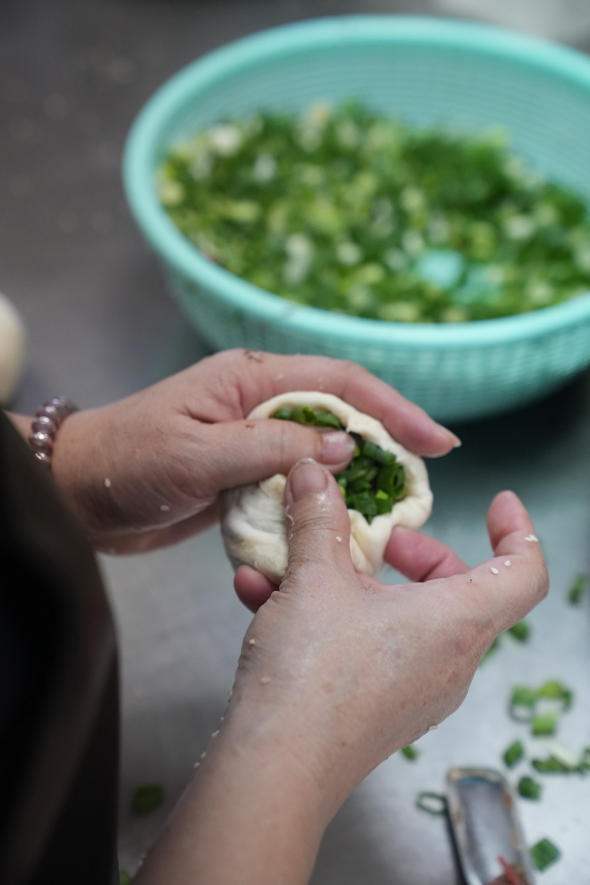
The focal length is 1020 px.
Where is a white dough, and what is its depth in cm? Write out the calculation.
Location: (267, 505)
Opposite edges: (221, 532), (423, 461)
Size in the image = sqrt((423 - 221)**2 + (532 - 461)**2) = 214 px
Actual size ~ 8.4 cm
Distance = focal length * actual size / size in the image = 1020 * 8.4 / 214 = 40.0 cm
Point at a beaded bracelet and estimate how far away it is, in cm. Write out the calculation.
Location: (49, 426)
Opposite edges: (37, 458), (60, 396)
Size in the image = sqrt((60 - 37)**2 + (458 - 396)**2) = 66 px
Actual size ~ 2.8 cm
Distance = focal length * actual size / size in the image = 1020 * 2.8 / 66 = 43.3 cm
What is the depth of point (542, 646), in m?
0.48
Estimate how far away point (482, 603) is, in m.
0.34
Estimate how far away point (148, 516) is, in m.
0.42
